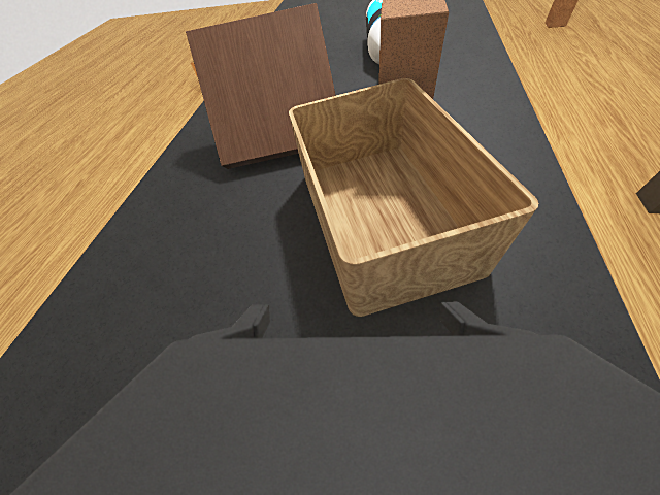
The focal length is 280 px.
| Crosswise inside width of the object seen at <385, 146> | 5.0 inches |
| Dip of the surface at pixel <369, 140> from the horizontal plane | 90 deg |
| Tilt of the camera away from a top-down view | 36 deg |
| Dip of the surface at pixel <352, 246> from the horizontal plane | 0 deg |
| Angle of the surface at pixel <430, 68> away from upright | 0 deg |
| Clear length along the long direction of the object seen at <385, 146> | 7.8 inches |
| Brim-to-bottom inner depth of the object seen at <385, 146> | 3.3 inches |
